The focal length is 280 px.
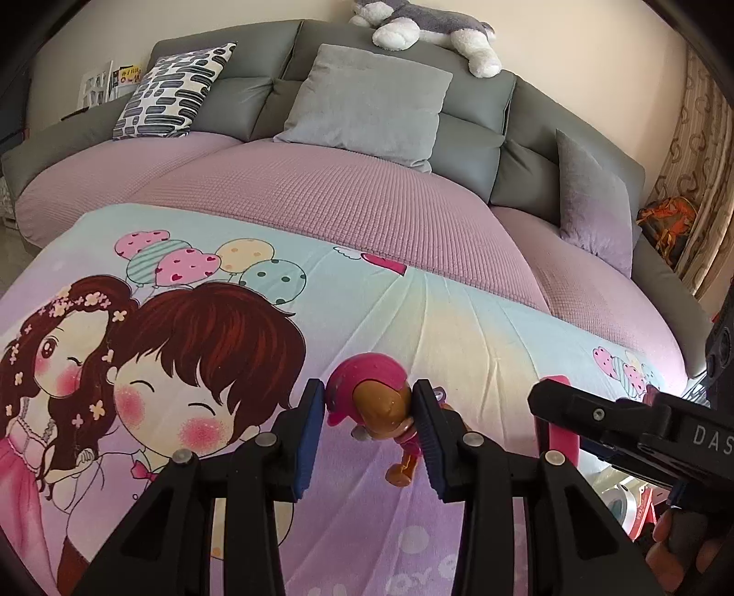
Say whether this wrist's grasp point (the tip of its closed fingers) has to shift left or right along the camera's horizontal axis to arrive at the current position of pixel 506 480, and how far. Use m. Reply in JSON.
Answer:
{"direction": "right", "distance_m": 0.038}

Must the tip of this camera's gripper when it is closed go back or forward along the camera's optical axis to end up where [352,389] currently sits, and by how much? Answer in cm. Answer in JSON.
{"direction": "back", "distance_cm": 2.1}

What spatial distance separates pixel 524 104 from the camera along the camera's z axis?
66.1cm

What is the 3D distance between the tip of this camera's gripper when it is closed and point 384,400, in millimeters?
27

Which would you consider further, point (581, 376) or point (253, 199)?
point (253, 199)

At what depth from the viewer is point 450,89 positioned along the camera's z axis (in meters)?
0.645

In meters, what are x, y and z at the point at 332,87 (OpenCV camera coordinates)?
(-0.084, -0.582, 0.540)

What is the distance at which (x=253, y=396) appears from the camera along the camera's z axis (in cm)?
15.9

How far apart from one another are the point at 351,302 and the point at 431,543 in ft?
0.631

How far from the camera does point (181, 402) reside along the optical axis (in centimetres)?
14.1

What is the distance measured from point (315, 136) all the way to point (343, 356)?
60.7 centimetres

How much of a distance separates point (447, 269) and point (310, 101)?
1.884ft

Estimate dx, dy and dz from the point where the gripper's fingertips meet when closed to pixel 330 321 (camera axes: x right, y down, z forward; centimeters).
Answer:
(-2.7, -3.0, 8.7)

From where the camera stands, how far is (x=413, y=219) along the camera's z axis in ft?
1.362

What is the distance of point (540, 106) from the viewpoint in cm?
64.2

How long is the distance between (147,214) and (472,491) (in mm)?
414

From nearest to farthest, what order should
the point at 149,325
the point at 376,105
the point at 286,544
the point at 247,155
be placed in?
the point at 286,544 < the point at 149,325 < the point at 247,155 < the point at 376,105

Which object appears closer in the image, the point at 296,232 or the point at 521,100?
the point at 296,232

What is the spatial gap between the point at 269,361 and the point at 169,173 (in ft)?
1.566

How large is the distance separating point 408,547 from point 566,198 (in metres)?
0.907

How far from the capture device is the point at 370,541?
0.118 metres

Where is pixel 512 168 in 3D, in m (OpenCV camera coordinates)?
(0.472, -0.475, 0.725)

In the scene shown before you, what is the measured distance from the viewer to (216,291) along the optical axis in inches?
8.08

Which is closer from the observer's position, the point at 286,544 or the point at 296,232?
the point at 286,544

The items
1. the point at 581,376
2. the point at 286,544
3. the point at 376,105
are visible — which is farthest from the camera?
the point at 376,105

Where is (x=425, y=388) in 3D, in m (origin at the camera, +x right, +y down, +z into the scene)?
(0.024, 0.029, 0.110)

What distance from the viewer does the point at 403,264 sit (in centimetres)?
31.8
